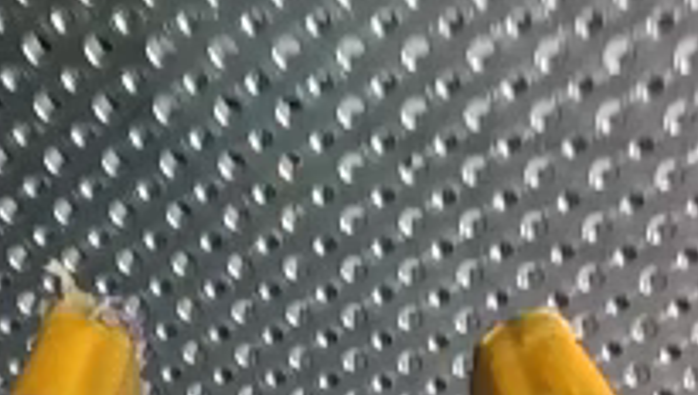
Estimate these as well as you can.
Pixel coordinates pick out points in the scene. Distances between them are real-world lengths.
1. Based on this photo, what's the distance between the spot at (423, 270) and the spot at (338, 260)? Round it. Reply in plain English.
Looks like 0.03 meters.
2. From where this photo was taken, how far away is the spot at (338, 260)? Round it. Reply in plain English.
Somewhere near 0.36 meters.
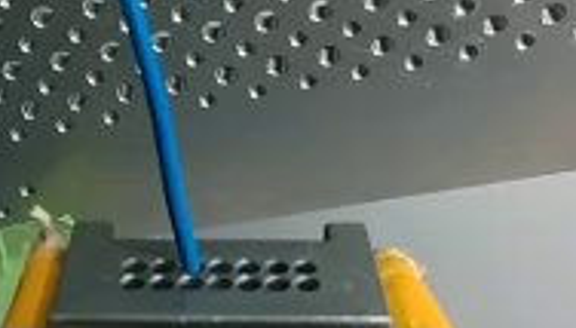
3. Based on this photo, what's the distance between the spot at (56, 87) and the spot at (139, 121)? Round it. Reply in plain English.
Looks like 0.04 meters.
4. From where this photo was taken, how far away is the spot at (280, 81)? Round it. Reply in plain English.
Somewhere near 0.35 meters.
